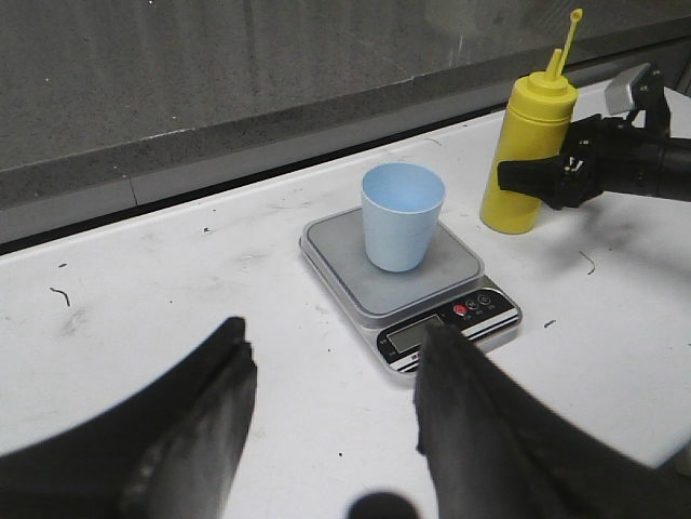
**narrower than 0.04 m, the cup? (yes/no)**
no

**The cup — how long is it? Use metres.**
0.100 m

